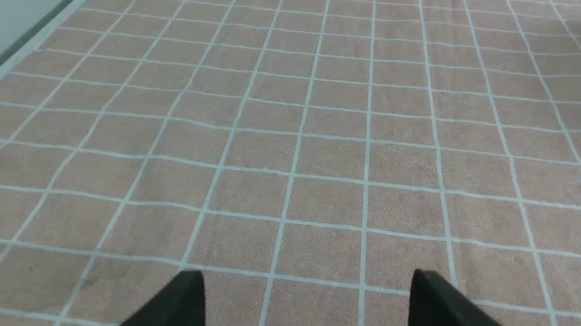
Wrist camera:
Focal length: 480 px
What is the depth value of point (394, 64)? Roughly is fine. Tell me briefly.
Roughly 42 cm.
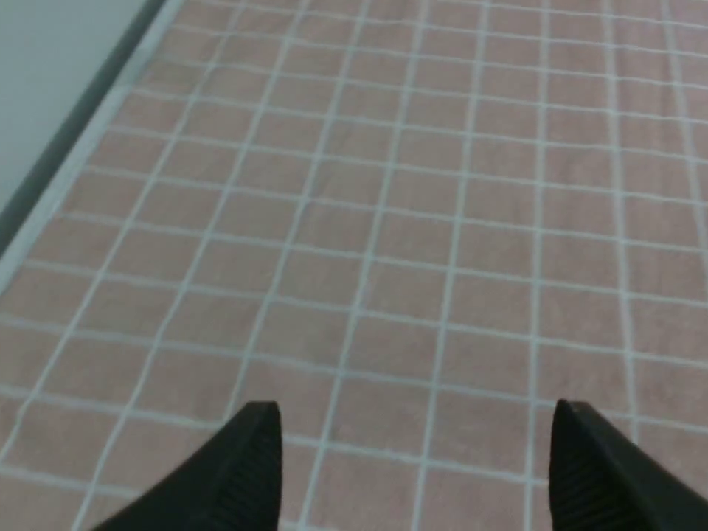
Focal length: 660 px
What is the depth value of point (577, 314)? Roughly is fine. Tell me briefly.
Roughly 36 cm.
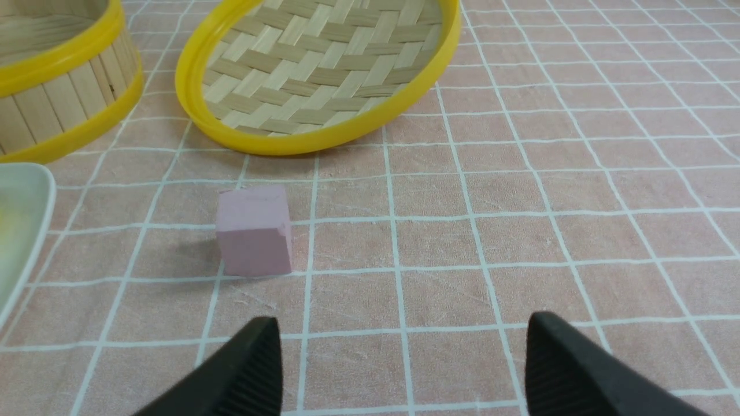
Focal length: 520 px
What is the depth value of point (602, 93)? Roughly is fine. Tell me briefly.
Roughly 42 cm.
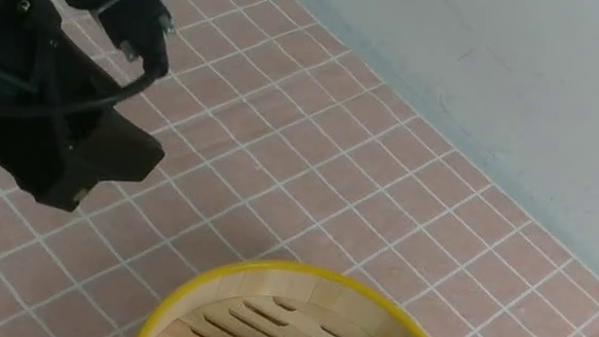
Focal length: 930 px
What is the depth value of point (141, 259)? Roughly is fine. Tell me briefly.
Roughly 70 cm.
